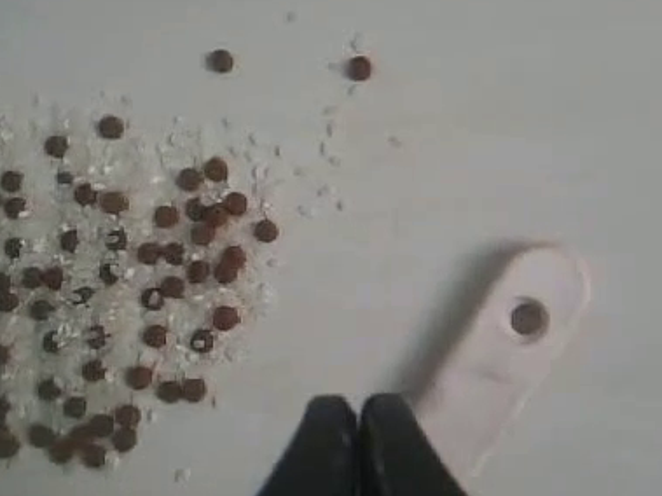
Point to any beans. Don't guess: give "unknown" if it isn't shown. Answer: (x=105, y=275)
How far is the handle at (x=505, y=348) from where the picture was taken? Use a full sentence. Don't guess: give "unknown" if it isn't shown. Answer: The z-distance from the camera to the handle at (x=505, y=348) is 9.9 inches.
Guess how far the surface at (x=601, y=278) is from the lens. Use a full sentence. Answer: By my estimate, the surface at (x=601, y=278) is 9.9 inches from the camera.
